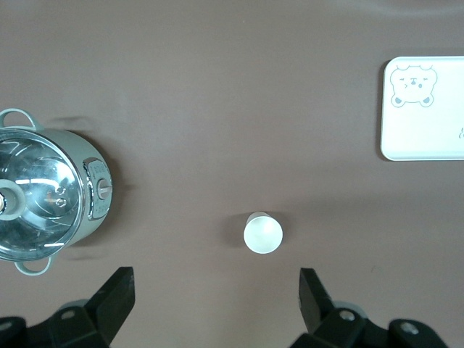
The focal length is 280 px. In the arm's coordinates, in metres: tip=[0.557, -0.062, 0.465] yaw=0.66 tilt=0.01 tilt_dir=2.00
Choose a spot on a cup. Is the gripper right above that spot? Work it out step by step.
Cup: at (263, 233)
Going straight down, the gripper lands at: (229, 189)
Error right in the image ~ 0.066 m
Error up in the image ~ -0.078 m
Image right, in the arm's axes = (cos(yaw), sin(yaw)) = (cos(0.66), sin(0.66)) = (0.790, 0.613)
Image up, in the arm's axes = (-sin(yaw), cos(yaw)) = (-0.613, 0.790)
Move = error right * image right + error up * image up = 0.066 * (0.790, 0.613) + (-0.078) * (-0.613, 0.790) = (0.100, -0.021) m
Goal = tip + move = (0.557, -0.062) + (0.100, -0.021) = (0.657, -0.083) m
Length of the move = sqrt(0.100**2 + (-0.021)**2) = 0.102 m
Lined up (within 0.02 m)? 0.102 >= 0.02, so no
